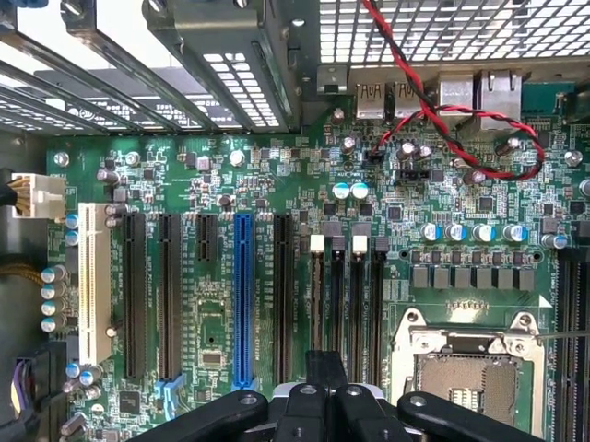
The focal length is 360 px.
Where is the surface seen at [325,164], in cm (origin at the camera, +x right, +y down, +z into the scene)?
(1.7, -3.2, 19.2)

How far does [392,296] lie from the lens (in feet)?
0.626

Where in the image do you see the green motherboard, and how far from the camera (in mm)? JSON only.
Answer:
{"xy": [211, 275], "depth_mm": 199}

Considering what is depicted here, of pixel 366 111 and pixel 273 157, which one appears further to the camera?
pixel 273 157

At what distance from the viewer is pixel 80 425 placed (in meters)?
0.204

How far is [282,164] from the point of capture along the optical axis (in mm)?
194

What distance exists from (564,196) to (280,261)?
5.81 inches

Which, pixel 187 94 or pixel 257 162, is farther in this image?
pixel 257 162

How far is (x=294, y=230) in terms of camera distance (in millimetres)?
194

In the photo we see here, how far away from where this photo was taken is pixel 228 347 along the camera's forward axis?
199 millimetres

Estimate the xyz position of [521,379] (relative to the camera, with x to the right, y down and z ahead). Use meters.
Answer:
(0.117, 0.080, 0.185)

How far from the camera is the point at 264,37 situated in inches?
3.54

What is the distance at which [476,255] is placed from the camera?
0.186 meters

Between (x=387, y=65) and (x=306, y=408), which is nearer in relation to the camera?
(x=306, y=408)

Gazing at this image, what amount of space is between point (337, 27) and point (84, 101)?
0.104m

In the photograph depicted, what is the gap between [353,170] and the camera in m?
0.191

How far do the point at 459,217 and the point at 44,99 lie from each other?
0.641 ft

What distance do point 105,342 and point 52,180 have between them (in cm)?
9.2
